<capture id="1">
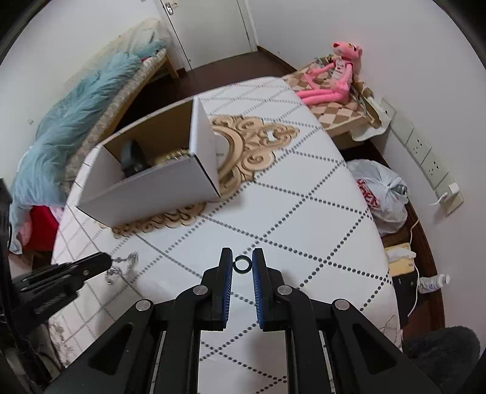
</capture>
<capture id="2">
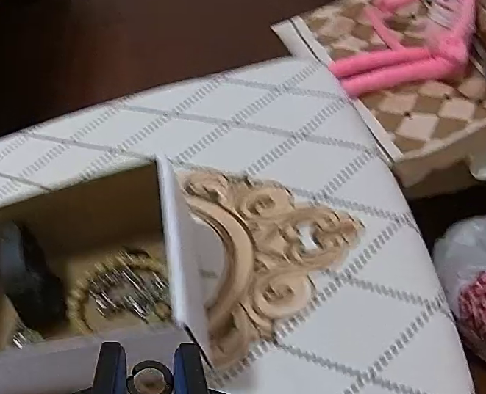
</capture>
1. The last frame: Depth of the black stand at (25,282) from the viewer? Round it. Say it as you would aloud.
Twenty-seven centimetres.
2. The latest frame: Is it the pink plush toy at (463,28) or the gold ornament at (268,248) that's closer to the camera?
The gold ornament.
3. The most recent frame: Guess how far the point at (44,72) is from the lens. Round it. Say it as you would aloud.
One hundred forty-six centimetres.
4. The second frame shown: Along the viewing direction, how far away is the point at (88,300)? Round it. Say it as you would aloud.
Thirty centimetres.
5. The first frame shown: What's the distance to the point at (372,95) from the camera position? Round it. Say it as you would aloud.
Forty-eight centimetres.
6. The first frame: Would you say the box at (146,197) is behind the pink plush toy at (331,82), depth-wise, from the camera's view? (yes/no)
No.
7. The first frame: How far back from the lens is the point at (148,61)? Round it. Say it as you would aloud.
One hundred six centimetres.
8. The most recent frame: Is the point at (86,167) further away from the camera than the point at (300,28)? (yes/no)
No.
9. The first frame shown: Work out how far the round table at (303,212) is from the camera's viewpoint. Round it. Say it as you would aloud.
Eighteen centimetres.
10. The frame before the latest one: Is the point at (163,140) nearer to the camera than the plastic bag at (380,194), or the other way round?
The point at (163,140).
